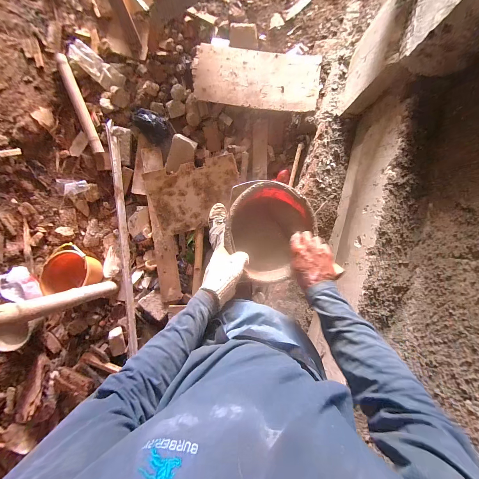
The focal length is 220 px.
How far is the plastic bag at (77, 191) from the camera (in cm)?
132.6
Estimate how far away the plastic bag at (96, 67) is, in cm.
124.3
